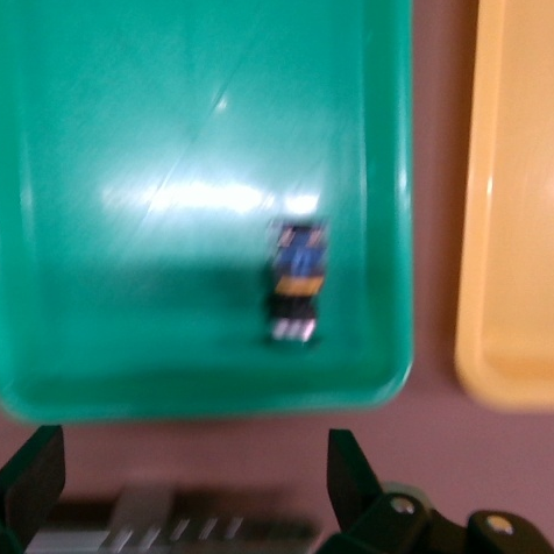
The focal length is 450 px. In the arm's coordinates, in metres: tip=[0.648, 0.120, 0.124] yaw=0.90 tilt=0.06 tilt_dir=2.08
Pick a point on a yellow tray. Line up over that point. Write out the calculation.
Yellow tray: pixel (541, 288)
Spot straight below the gripper: (206, 358)
Error right in the picture: about 0.219 m
Error up in the picture: about 0.042 m
Picture right, in the arm's axes = (cos(yaw), sin(yaw)) = (cos(0.90), sin(0.90)) = (0.622, 0.783)
Picture up, in the arm's axes = (-sin(yaw), cos(yaw)) = (-0.783, 0.622)
Move = error right * picture right + error up * picture up = 0.219 * (0.622, 0.783) + 0.042 * (-0.783, 0.622) = (0.103, 0.198) m
Target = tip + move = (0.648, 0.120) + (0.103, 0.198) = (0.751, 0.318) m
Distance to move = sqrt(0.103^2 + 0.198^2) = 0.223 m
Lined up before moving (within 0.02 m)? 0.223 >= 0.02, so no
